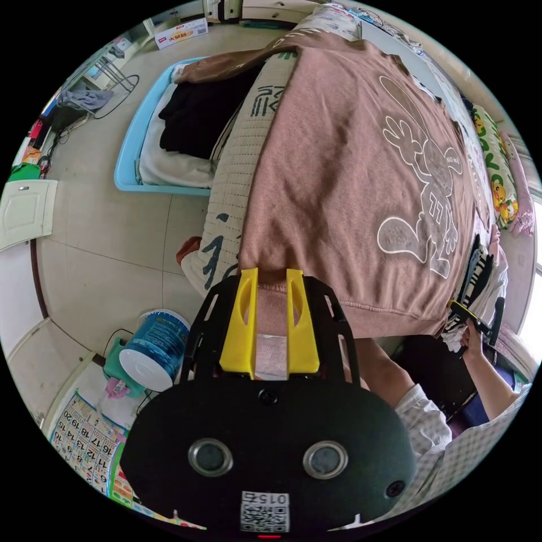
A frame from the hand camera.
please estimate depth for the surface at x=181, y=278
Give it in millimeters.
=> 497mm.
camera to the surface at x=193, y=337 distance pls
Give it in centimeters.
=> 7.0cm.
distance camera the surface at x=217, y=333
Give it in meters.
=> 0.072m.
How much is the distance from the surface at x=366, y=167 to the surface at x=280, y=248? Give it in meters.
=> 0.120m.
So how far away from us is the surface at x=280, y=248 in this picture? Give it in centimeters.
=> 13.3cm.
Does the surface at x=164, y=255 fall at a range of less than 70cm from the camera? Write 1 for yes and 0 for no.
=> 1
